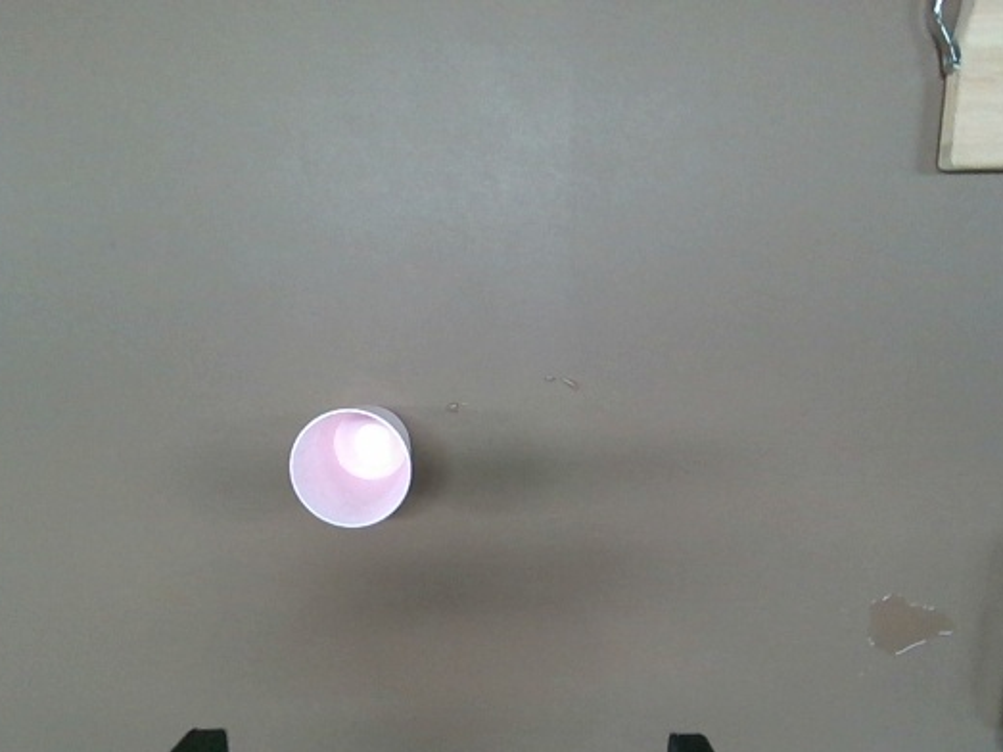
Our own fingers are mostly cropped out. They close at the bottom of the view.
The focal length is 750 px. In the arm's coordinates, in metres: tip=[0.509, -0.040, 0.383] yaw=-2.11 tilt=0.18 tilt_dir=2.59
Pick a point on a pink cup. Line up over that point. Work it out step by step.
Pink cup: pixel (353, 467)
Spot straight below the gripper: (485, 413)
Error right in the image: about -0.098 m
Error up in the image: about -0.037 m
Image right, in the arm's axes = (cos(yaw), sin(yaw)) = (cos(-2.11), sin(-2.11)) = (-0.513, -0.858)
Image up, in the arm's axes = (-sin(yaw), cos(yaw)) = (0.858, -0.513)
Move = error right * image right + error up * image up = -0.098 * (-0.513, -0.858) + (-0.037) * (0.858, -0.513) = (0.019, 0.103) m
Goal = tip + move = (0.509, -0.040) + (0.019, 0.103) = (0.528, 0.063) m
Distance to move = sqrt(0.019^2 + 0.103^2) = 0.105 m
Lined up already (within 0.02 m)? 0.105 >= 0.02, so no
